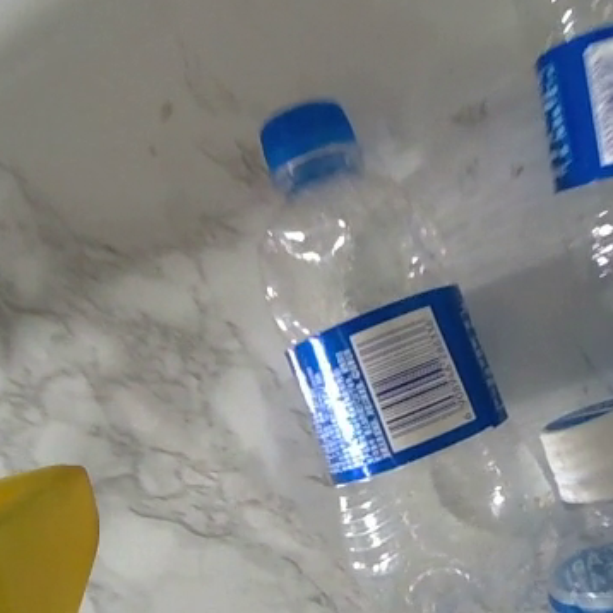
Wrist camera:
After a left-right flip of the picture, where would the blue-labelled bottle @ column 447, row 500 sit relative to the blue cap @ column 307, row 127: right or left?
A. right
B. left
B.

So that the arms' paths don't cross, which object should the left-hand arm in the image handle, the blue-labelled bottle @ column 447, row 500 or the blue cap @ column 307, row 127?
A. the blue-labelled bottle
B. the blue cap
B.

